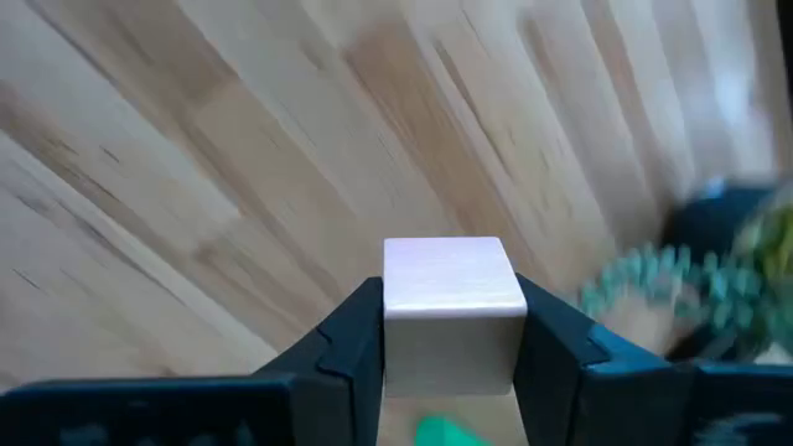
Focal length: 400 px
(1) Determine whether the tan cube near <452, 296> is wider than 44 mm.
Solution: No
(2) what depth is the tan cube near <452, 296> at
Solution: ~3.3 in
